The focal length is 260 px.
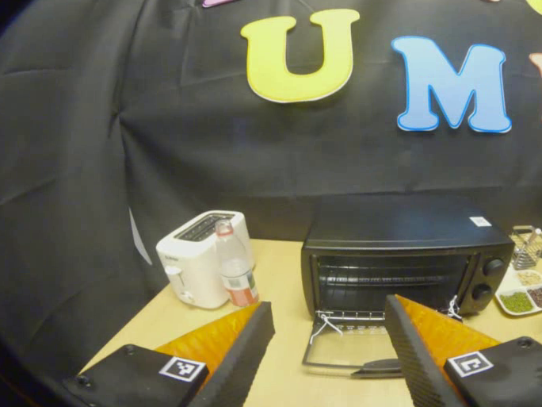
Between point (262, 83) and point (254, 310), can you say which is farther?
point (262, 83)

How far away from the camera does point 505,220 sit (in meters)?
0.551

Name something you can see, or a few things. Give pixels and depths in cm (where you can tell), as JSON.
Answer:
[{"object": "white toaster", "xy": [198, 257], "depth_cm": 48.2}, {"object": "small bottle", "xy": [237, 268], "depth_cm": 46.2}, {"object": "black electric oven", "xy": [406, 257]}]

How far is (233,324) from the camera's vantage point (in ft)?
0.397

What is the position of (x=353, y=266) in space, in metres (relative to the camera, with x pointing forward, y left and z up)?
(0.506, -0.170, -0.155)

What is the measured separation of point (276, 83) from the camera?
0.638 meters

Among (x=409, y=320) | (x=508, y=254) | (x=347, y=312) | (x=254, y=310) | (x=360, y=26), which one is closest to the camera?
(x=409, y=320)

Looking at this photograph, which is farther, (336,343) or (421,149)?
(421,149)

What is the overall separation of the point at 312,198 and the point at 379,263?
1.039 ft

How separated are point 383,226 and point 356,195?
30.7cm

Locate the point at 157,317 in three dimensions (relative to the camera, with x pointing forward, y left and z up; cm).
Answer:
(50.5, 28.4, -30.4)

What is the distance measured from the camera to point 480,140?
1.681ft

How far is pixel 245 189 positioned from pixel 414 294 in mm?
575

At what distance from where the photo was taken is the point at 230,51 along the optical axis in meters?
0.643

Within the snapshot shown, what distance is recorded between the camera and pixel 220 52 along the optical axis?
0.651m

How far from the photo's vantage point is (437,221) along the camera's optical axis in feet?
1.262

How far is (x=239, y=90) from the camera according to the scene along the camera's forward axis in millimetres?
674

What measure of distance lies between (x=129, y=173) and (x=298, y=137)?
64.4 centimetres
